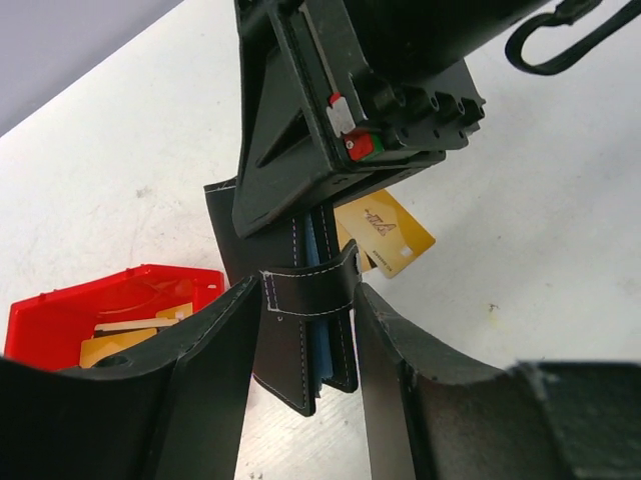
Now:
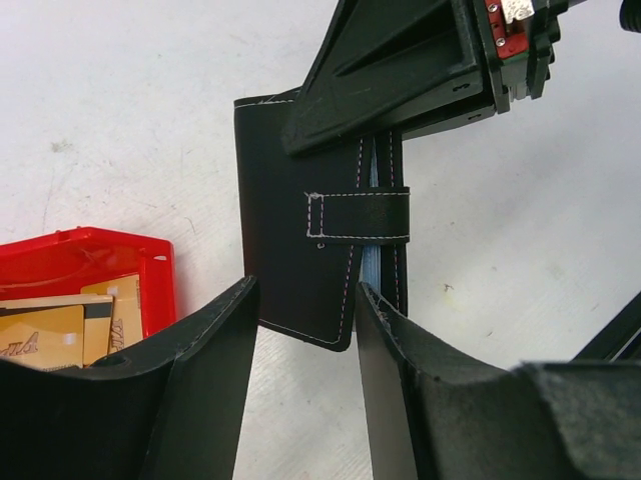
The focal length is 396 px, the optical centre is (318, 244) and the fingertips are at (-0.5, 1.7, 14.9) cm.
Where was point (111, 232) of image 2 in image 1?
[168, 267]
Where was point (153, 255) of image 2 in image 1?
[206, 284]
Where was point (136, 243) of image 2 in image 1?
[190, 275]
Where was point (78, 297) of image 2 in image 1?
[153, 321]
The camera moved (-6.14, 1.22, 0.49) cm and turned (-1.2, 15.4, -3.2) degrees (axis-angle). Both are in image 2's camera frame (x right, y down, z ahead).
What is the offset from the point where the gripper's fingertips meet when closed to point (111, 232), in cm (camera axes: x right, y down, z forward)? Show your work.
In image 1: (168, 267)
Lens distortion: small
With the camera's turn undone = (168, 267) rotated by (1.2, -15.4, 3.2) degrees = (28, 249)
Shift in x = 28 − 111 = -83 px
Pixels from centre = 28 − 318 = -290 px
Depth = (focal length × move right − pixels from centre × move ahead) ÷ shift = (396 × (-6.14) − (-290) × 0.49) ÷ (-83) = (-2431.44 − (-142.1)) ÷ (-83) = -2289.34 ÷ (-83) = 27.6 cm
Right of the camera ≈ -14.6 cm
Down from the camera ≈ -0.8 cm
Offset = (right, down, depth) − fingertips = (-14.6, -0.8, 27.6) − (-0.5, 1.7, 14.9) = (-14.1, -2.5, 12.7) cm
Is that point where the fingertips would close? no
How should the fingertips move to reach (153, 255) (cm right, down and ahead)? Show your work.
In image 1: (206, 284)
Lens distortion: small
With the camera's turn undone = (206, 284) rotated by (1.2, -15.4, 3.2) degrees = (76, 270)
Shift in x = 76 − 153 = -77 px
Pixels from centre = 76 − 318 = -242 px
Depth = (focal length × move right − pixels from centre × move ahead) ÷ shift = (396 × (-6.14) − (-242) × 0.49) ÷ (-77) = (-2431.44 − (-118.58)) ÷ (-77) = -2312.86 ÷ (-77) = 30.0 cm
Right of the camera = (x − centre x) × depth ÷ focal length = (153 − 318) × 30.0 ÷ 396 = -12.5 cm
Down from the camera = (y − centre y) × depth ÷ focal length = (255 − 244) × 30.0 ÷ 396 = 0.8 cm
Offset = (right, down, depth) − fingertips = (-12.5, 0.8, 30.0) − (-0.5, 1.7, 14.9) = (-12.0, -0.9, 15.1) cm
Is that point where the fingertips would close? no
